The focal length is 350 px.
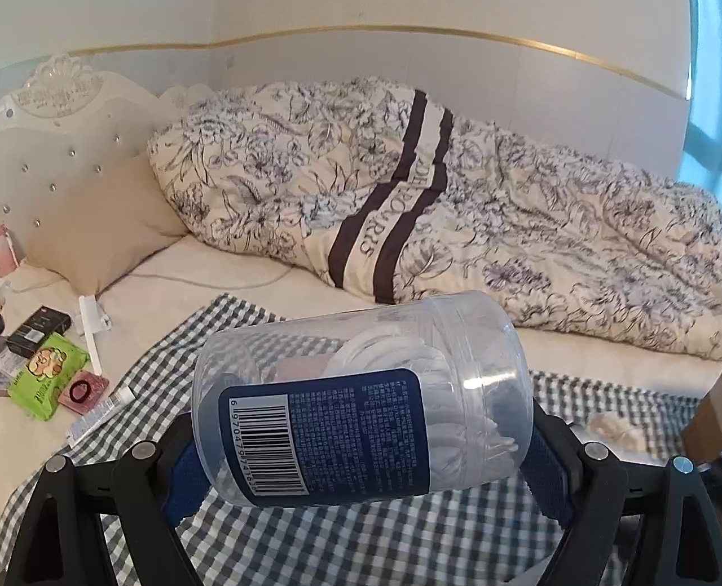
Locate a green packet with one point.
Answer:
[47,373]

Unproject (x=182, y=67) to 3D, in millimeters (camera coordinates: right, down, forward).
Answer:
(-781, -969, 1122)

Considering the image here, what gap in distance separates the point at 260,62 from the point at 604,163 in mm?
1356

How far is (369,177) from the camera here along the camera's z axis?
75.8 centimetres

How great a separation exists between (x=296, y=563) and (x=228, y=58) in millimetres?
1735

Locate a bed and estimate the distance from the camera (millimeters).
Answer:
(247, 283), 613 millimeters

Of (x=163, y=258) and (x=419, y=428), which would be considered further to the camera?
(x=163, y=258)

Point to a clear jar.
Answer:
[360,401]

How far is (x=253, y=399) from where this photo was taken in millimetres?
83

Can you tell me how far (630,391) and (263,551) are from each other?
0.496 metres

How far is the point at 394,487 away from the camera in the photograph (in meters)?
0.081

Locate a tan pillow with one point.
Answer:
(95, 226)

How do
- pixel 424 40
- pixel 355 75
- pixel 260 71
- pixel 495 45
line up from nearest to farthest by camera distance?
pixel 495 45 < pixel 424 40 < pixel 355 75 < pixel 260 71

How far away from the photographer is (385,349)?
88 millimetres

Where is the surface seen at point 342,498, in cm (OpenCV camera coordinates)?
(-0.5, 5.6, 8.3)

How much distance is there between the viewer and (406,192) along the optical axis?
731 mm

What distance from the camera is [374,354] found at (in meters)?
0.088

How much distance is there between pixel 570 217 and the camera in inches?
26.92

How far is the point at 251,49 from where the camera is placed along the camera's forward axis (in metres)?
1.187

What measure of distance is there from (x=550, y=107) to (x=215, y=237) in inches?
44.71

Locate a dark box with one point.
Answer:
[39, 325]

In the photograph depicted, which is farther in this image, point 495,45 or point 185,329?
point 495,45

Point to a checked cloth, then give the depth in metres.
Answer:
[360,564], 0.230 metres
